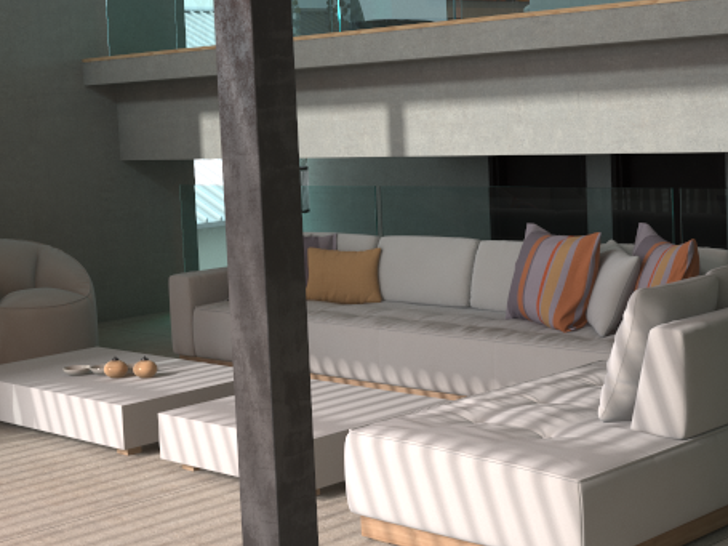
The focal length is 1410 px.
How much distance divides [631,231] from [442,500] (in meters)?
3.82

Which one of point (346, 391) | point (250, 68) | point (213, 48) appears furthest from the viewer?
point (213, 48)

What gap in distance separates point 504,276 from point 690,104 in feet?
4.26

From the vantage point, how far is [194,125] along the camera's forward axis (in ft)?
32.6

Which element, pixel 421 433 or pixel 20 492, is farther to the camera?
pixel 20 492

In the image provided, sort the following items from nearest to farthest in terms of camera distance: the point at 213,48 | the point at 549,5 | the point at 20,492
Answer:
1. the point at 20,492
2. the point at 549,5
3. the point at 213,48

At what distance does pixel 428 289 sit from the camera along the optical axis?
26.0 feet

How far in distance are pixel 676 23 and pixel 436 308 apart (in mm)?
2021

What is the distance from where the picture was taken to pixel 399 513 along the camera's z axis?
4841 millimetres

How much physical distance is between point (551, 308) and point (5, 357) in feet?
11.0

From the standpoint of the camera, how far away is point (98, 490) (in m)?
5.82

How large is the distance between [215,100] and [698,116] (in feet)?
12.3

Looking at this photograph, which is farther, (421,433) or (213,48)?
(213,48)

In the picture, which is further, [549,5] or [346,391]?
[549,5]

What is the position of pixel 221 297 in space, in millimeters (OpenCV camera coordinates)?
(-855, 143, 8448)

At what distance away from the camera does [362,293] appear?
8.16 meters

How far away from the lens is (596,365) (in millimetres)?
5943

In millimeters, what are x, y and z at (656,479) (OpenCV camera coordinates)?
(927, 654, 4604)

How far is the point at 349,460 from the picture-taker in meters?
4.98

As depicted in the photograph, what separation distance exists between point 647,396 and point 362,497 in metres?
1.03

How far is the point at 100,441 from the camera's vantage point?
642 cm

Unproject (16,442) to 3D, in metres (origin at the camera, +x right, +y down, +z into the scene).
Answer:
(-1.66, 0.81, 6.73)

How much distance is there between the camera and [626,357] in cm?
490
